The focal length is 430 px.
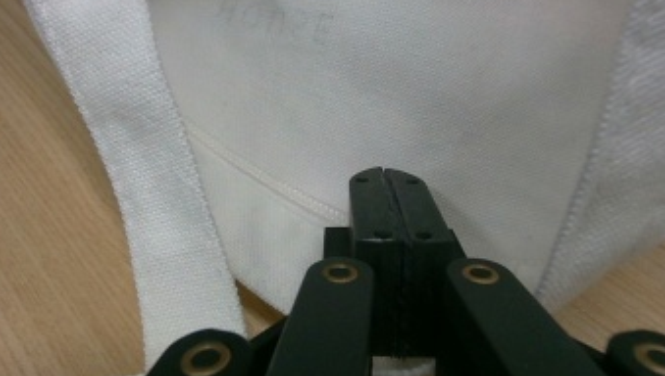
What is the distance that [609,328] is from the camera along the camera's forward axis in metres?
0.097

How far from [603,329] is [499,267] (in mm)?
46

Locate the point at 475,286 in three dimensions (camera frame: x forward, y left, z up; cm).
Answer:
(6.5, -2.2, -1.5)

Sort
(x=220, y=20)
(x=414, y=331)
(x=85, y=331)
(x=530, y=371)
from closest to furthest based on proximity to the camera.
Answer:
(x=530, y=371), (x=414, y=331), (x=85, y=331), (x=220, y=20)

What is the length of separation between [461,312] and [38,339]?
97 millimetres

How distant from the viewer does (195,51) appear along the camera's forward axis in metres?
0.153

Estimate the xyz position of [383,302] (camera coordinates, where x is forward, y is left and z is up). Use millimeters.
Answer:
(78, -9, -21)

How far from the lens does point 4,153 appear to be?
0.423 ft

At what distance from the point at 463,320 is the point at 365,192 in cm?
3.8

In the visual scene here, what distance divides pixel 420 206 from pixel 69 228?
9.3cm

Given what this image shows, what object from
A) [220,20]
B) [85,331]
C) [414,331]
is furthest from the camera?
[220,20]

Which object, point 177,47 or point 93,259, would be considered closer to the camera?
point 93,259

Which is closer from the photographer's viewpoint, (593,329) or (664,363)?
(664,363)

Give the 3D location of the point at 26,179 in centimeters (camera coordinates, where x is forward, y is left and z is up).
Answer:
(12.4, 8.8, 0.3)

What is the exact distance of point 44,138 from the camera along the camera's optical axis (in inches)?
5.19

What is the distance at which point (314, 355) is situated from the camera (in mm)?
54

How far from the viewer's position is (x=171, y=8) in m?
0.157

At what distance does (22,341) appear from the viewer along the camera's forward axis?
10.1cm

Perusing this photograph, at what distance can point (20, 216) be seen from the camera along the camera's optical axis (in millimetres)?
118

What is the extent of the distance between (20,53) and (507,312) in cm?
17.5

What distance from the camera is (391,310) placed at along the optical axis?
7.9 cm

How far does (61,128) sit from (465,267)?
0.128 metres

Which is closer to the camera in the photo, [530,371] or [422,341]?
[530,371]
